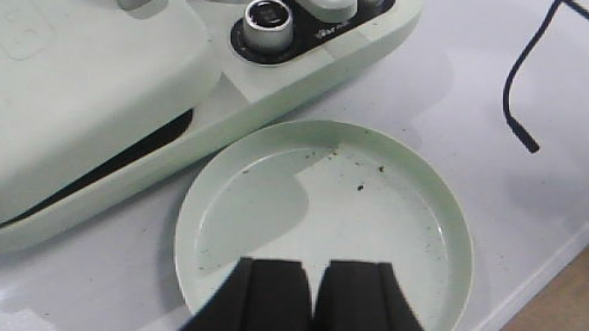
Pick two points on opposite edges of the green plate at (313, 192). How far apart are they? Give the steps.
Physical size ~ 18.5 cm
Edge pixels: (181, 205), (469, 243)
Apparent size = sqrt((469 - 181)**2 + (243 - 205)**2) = 290 px
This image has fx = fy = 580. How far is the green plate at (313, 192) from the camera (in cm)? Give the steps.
Distance from the camera = focal length * physical size / apparent size = 580 * 18.5 / 290 = 37.0 cm
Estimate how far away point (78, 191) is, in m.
0.324
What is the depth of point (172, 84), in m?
0.313
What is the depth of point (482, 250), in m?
0.392
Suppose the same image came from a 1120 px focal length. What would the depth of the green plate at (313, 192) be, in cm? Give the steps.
Distance from the camera = focal length * physical size / apparent size = 1120 * 18.5 / 290 = 71.4 cm
